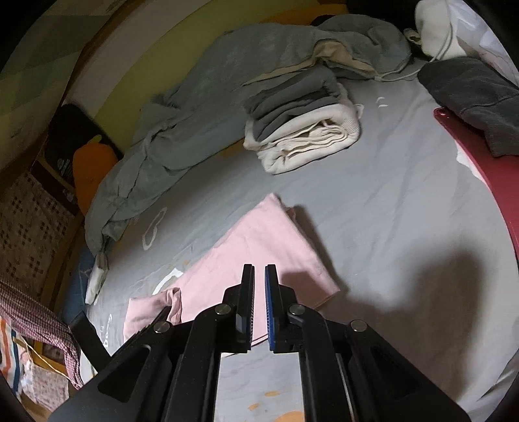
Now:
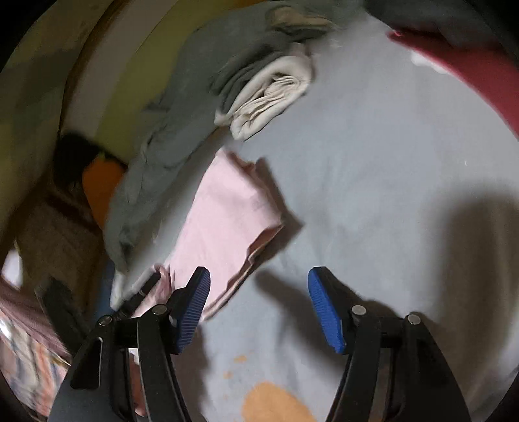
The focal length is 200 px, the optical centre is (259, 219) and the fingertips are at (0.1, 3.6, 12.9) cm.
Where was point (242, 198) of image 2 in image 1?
[299, 257]
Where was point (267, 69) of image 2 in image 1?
[319, 113]
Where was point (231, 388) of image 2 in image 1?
[255, 416]
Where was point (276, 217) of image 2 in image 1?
[334, 284]
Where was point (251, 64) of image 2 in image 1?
[303, 100]
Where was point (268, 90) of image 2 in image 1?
[313, 133]
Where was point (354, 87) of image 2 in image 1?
[402, 164]
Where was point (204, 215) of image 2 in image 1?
[245, 257]
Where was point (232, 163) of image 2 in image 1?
[285, 214]
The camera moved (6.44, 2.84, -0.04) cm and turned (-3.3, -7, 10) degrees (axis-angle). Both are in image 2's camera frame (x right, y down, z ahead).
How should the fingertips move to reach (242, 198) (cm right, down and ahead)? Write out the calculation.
In image 1: (299, 257)
Lens distortion: small
Corrected for the turn = (299, 257) rotated by (3.3, 7, -10) degrees = (330, 236)
Shift in x = 330 - 242 = 88 px
Pixels from centre = 330 - 259 = 71 px
Depth = (focal length * move right - pixels from centre * move ahead) / shift = (200 * 6.44 - 71 * (-0.04)) / 88 = (1288 - (-2.84)) / 88 = 1290.84 / 88 = 14.7 cm
Right of the camera = (x - centre x) * depth / focal length = (242 - 259) * 14.7 / 200 = -1.2 cm
Down from the camera = (y - centre y) * depth / focal length = (198 - 219) * 14.7 / 200 = -1.5 cm
From the fingertips = (right, down, depth) - fingertips = (-1.2, -1.5, 14.7) - (0.1, 3.6, 12.9) = (-1.3, -5.1, 1.8) cm
If I closed now, would that point be between the fingertips? no
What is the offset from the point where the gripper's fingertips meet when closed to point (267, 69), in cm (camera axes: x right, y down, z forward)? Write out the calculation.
In image 1: (319, 113)
Lens distortion: too large to triangulate
Depth by eye ~ 19.5 cm
Right of the camera ~ 1.0 cm
Down from the camera ~ -18.3 cm
From the fingertips = (right, down, depth) - fingertips = (1.0, -18.3, 19.5) - (0.1, 3.6, 12.9) = (0.9, -21.9, 6.6) cm
If I closed now, would that point be between the fingertips? no
